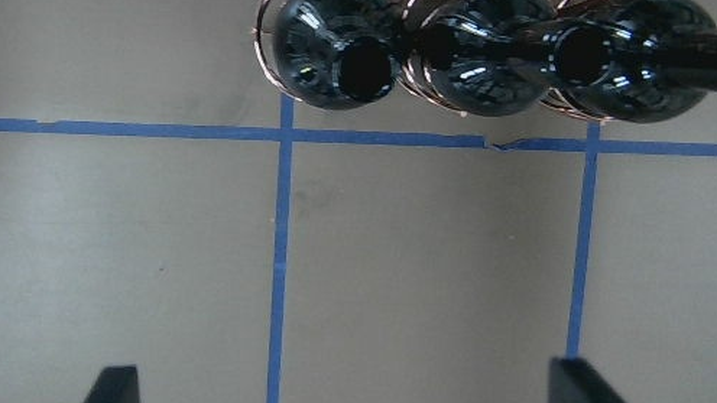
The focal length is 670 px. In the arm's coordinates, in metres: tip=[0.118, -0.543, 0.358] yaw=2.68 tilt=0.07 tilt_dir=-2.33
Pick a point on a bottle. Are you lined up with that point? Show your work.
Bottle: at (670, 57)
Going straight down, the gripper lands at: (297, 183)
Error right in the image ≈ 0.180 m
Error up in the image ≈ 0.081 m
Image right, in the arm's axes = (cos(yaw), sin(yaw)) = (cos(2.68), sin(2.68)) = (-0.895, 0.445)
Image up, in the arm's axes = (-sin(yaw), cos(yaw)) = (-0.445, -0.895)
Move = error right * image right + error up * image up = 0.180 * (-0.895, 0.445) + 0.081 * (-0.445, -0.895) = (-0.197, 0.008) m
New position = tip + move = (0.118, -0.543) + (-0.197, 0.008) = (-0.079, -0.535) m
Distance to move = sqrt((-0.197)^2 + 0.008^2) = 0.197 m
Lined up (within 0.02 m)? 0.197 >= 0.02, so no
